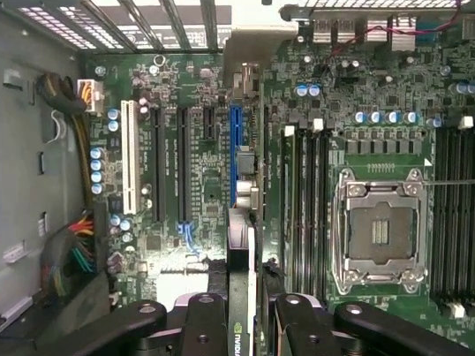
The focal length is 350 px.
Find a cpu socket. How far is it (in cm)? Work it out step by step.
Location: (378, 237)
Endpoints: (378, 181), (378, 283)
Apparent size = 283 - 181 = 102 px
Physical size ≈ 8.3 cm
Depth = focal length × physical size / apparent size = 350 × 8.3 / 102 = 28.5 cm
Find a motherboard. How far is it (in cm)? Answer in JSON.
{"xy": [367, 137], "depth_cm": 27.4}
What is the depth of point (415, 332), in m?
0.087
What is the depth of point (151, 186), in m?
0.275
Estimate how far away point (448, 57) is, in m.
0.272
